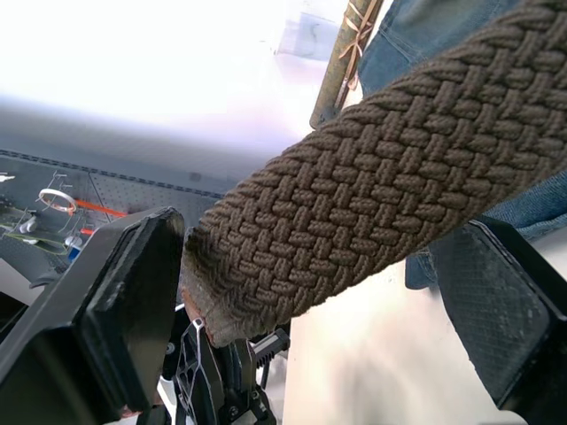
Can you estimate how far the point at x=407, y=33 is from the point at x=461, y=168, in centimeters? Number only.
35.7
Give the depth of the point at x=461, y=168 relative to the camera. In centimeters, please. Number only.
6.5
Checking: how far is the point at x=345, y=141 from my camera right now, in centimeters? Number only.
7.0
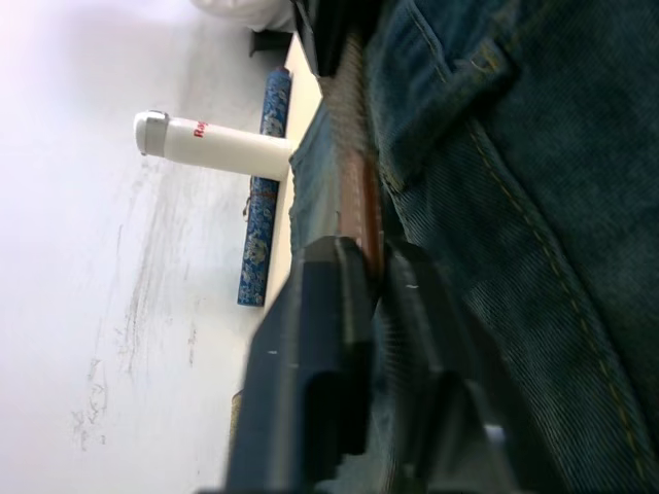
Can you estimate how far the point at x=579, y=282 is from the point at x=619, y=161, in centimeters? Number only.
2.8
Give the depth of the point at x=125, y=360 relative to the camera. In centimeters, please. Number only.
58.7
Checking: how far is the point at x=579, y=282 from my camera right now, in centimeters? Number only.
9.2
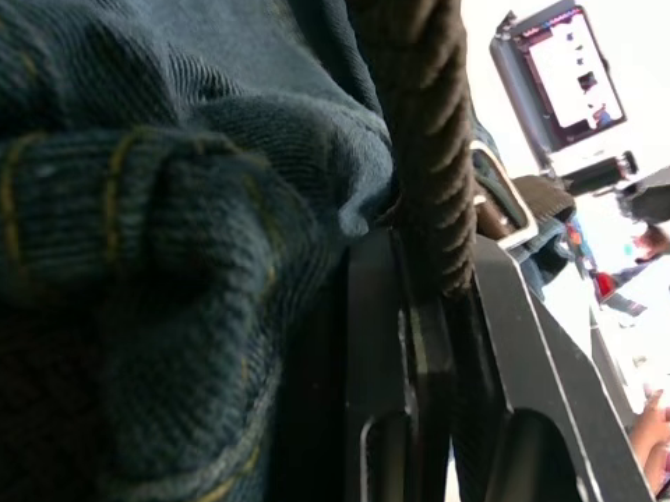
Can you estimate how far the point at x=391, y=347 is from the point at x=292, y=159, in centimeters? Number only.
3.5
Give the depth of the point at x=173, y=108 relative to the camera. In centimeters, please. Number only.
7.3
Checking: how far is the point at x=391, y=347 from my camera right now, in centimeters? Number only.
6.1
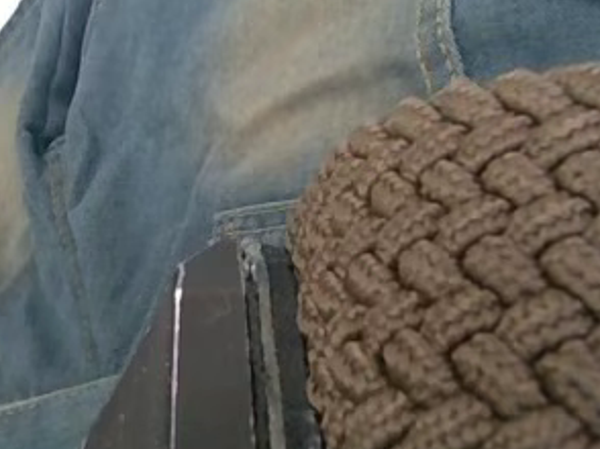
Can you estimate how far the point at x=9, y=394 is from the point at x=9, y=447, in centimeters? Number only.
3.7
Give the depth of the point at x=454, y=45 relative to the camera. In centimeters, please. Number only.
21.4
Checking: how far is the point at x=486, y=43 from my camera right now, in centimeters? Number only.
20.5
